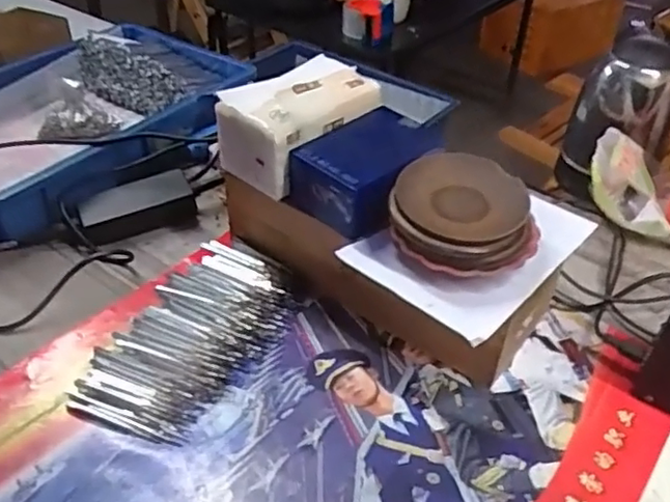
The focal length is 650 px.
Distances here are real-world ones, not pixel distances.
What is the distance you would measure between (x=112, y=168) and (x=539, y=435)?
556mm

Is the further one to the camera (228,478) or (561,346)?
(561,346)

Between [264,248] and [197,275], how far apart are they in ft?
0.28

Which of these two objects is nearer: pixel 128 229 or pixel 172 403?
pixel 172 403

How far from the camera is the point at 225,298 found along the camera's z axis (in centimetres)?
64.1

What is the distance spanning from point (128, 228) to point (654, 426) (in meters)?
0.57

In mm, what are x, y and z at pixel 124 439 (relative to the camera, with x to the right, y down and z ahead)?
(-177, 158, 544)

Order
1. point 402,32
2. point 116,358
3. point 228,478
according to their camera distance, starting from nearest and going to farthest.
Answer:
point 228,478, point 116,358, point 402,32

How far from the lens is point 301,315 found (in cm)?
65.9

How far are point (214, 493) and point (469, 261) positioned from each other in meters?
0.28

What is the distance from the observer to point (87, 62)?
36.72 inches

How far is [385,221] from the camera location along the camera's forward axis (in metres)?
0.60

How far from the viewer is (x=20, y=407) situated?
0.56 meters

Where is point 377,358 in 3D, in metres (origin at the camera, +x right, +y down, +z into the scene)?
(0.041, 0.104, 0.627)

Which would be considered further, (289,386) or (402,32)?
(402,32)

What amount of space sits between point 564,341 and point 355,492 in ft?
0.88

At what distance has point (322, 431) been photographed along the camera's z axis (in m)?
0.56

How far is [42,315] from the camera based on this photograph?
2.096 ft

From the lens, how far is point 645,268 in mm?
734

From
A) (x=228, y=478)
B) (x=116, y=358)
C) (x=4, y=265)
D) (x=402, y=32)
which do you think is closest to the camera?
(x=228, y=478)

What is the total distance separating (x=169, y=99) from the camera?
879 millimetres

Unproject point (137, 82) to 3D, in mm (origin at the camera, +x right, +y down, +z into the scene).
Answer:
(-275, -235, 900)

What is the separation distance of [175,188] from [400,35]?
3.359 feet
